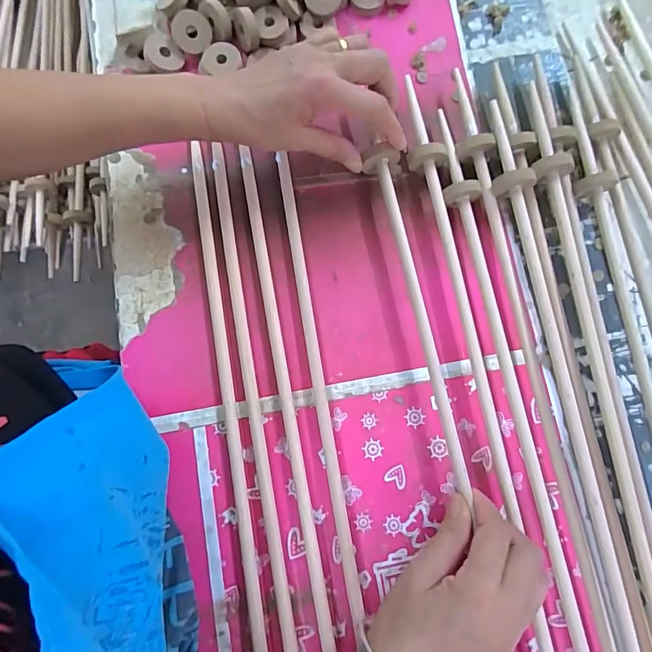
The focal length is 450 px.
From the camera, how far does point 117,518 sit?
24.4cm

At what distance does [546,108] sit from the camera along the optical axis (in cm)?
37.0

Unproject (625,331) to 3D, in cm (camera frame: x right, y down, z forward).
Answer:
(26.2, 0.5, 37.4)

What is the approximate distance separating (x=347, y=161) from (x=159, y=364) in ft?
0.76

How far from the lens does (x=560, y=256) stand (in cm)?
38.7

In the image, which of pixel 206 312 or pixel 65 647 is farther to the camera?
pixel 206 312

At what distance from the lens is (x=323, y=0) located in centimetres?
40.4

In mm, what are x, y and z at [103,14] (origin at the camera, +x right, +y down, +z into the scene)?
(-214, -303, 434)

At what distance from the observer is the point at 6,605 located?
0.20 m

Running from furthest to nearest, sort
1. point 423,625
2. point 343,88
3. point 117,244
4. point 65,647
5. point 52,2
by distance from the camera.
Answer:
point 52,2 > point 117,244 > point 343,88 > point 423,625 > point 65,647

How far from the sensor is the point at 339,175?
40.4 cm

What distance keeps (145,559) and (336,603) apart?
17.6 cm

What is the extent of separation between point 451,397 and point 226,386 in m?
0.19

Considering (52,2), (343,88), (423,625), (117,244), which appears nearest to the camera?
(423,625)

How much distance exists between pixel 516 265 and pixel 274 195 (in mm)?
225

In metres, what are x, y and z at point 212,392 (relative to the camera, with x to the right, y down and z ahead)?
(-0.094, 0.054, 0.385)

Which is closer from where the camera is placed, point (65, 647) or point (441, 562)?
point (65, 647)

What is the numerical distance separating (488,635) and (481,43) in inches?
19.23

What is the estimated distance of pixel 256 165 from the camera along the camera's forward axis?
1.311 feet

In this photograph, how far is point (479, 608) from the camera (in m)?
0.28

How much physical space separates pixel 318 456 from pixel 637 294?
0.31 meters

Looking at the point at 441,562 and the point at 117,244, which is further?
the point at 117,244

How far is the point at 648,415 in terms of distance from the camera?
0.36 metres
